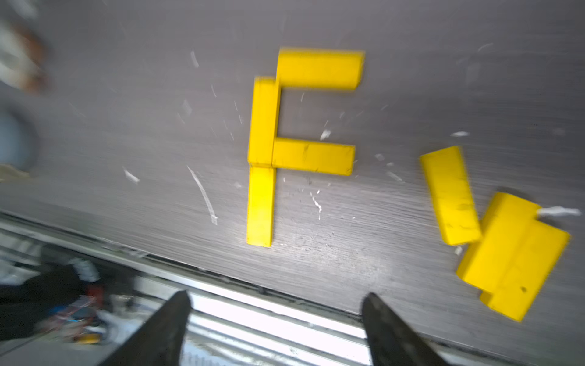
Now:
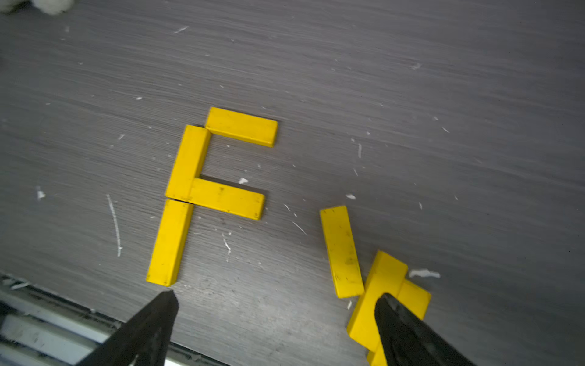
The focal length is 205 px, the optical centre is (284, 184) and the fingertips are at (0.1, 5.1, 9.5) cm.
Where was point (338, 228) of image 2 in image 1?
[448, 173]
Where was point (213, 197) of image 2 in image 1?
[298, 158]
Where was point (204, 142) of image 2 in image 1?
[278, 98]
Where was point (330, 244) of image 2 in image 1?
[438, 191]
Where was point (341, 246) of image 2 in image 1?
[452, 192]
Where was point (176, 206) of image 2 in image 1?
[262, 172]
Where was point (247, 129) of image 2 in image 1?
[324, 73]
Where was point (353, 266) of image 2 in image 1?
[467, 211]
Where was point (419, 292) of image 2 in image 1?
[552, 233]
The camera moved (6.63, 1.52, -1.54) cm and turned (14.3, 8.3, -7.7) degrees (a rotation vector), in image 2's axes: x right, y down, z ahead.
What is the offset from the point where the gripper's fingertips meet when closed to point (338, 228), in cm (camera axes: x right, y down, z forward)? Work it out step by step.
Same point in image 1: (448, 173)
Lens distortion: small
Corrected for the turn = (448, 173) rotated by (-14.3, -8.3, 7.7) degrees = (405, 242)
Shift in x = 405 − 338 = 67 px
Pixels from centre = 405 − 284 = 121 px
Depth = (focal length × move right − pixels from centre × move ahead) / shift = (205 × 6.63 − 121 × (-1.54)) / 67 = (1359.15 − (-186.34)) / 67 = 1545.49 / 67 = 23.1 cm
Right of the camera ≈ 6.1 cm
Down from the camera ≈ 4.7 cm
Offset = (right, down, depth) − fingertips = (6.1, 4.7, 23.1) − (0.1, 5.1, 9.5) = (6.0, -0.4, 13.6) cm
If I closed now, would that point be between the fingertips? no
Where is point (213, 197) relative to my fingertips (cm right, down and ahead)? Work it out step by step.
Same point in image 1: (298, 158)
Lens distortion: small
Corrected for the turn = (298, 158) rotated by (-14.3, -8.3, 7.7) degrees = (268, 209)
Shift in x = 268 − 213 = 55 px
Pixels from centre = 268 − 284 = -16 px
Depth = (focal length × move right − pixels from centre × move ahead) / shift = (205 × 6.63 − (-16) × (-1.54)) / 55 = (1359.15 − 24.64) / 55 = 1334.51 / 55 = 24.3 cm
Right of the camera = (x − centre x) × depth / focal length = (213 − 284) × 24.3 / 205 = -8.4 cm
Down from the camera = (y − centre y) × depth / focal length = (197 − 184) × 24.3 / 205 = 1.5 cm
Offset = (right, down, depth) − fingertips = (-8.4, 1.5, 24.3) − (0.1, 5.1, 9.5) = (-8.5, -3.6, 14.8) cm
If I closed now, would that point be between the fingertips? no
